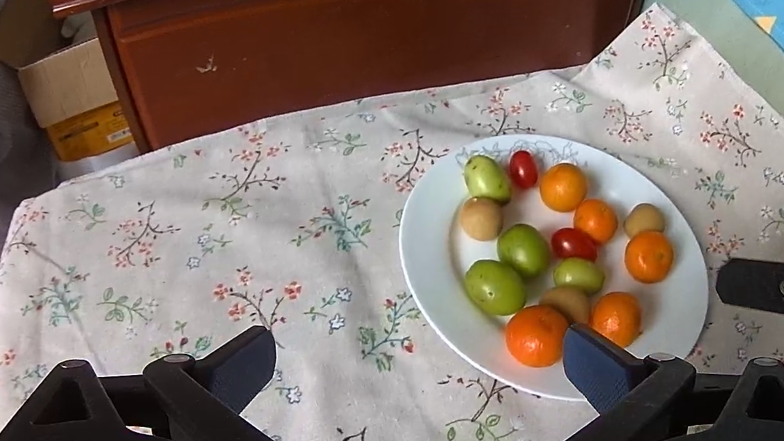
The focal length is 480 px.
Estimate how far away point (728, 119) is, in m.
0.320
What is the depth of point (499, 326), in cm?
25.3
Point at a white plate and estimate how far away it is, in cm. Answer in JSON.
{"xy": [439, 254], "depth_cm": 27.8}
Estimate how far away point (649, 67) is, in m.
0.374
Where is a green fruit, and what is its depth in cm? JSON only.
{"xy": [495, 288], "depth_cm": 24.6}
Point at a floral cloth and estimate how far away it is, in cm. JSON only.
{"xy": [268, 222], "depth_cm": 29.8}
